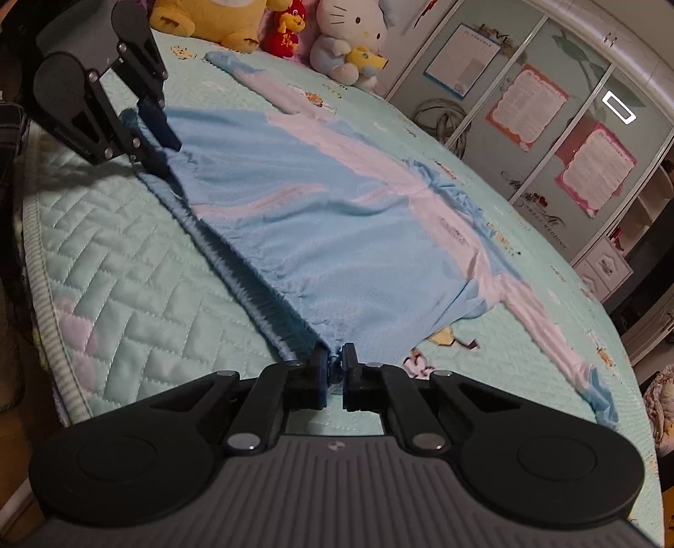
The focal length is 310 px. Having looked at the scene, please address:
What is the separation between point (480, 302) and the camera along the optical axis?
0.32m

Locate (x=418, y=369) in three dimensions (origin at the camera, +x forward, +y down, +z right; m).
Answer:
(0.193, 0.061, 0.052)

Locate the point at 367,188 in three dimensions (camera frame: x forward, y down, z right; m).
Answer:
(0.373, -0.106, 0.036)

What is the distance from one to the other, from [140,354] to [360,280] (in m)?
0.14

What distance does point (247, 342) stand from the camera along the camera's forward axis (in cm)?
14.8

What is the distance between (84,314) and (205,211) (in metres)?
0.11

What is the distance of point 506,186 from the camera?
2.05m

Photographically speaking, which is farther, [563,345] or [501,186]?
[501,186]

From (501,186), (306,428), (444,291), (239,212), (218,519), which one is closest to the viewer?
(218,519)

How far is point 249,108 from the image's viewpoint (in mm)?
417

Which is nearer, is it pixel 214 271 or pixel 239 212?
pixel 214 271

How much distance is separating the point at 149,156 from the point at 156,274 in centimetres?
10.8

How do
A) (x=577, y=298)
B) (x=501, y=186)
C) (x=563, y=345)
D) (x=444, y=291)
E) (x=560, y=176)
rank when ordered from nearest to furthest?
(x=444, y=291) < (x=563, y=345) < (x=577, y=298) < (x=560, y=176) < (x=501, y=186)

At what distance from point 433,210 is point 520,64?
2.27 m

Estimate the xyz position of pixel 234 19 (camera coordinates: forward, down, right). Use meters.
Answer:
(0.699, -0.801, -0.327)

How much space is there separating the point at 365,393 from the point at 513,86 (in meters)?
2.59

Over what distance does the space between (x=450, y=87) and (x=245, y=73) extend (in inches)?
84.72

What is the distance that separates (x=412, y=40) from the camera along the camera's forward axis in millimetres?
1941

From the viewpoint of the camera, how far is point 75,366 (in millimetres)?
89

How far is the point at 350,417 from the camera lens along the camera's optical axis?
140mm

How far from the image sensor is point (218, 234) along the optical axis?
18.1cm

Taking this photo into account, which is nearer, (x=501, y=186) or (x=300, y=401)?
(x=300, y=401)

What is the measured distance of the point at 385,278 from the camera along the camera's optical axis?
25.2cm
